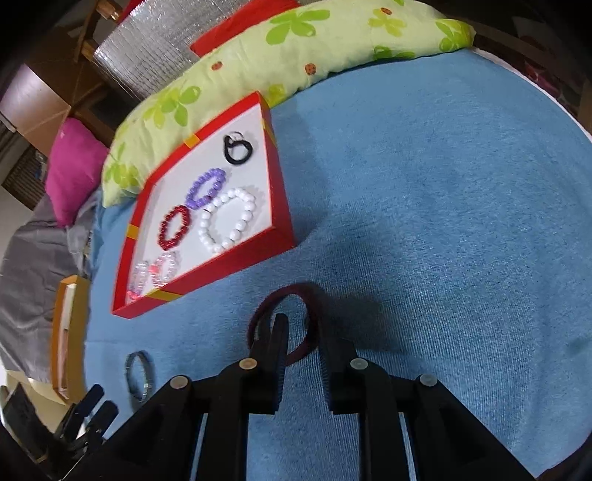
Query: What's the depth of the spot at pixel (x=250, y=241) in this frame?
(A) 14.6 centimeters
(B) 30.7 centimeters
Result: A
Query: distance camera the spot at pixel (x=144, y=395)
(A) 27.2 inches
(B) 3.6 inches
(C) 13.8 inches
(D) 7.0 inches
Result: D
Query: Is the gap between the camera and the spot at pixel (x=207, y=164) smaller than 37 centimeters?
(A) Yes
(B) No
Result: A
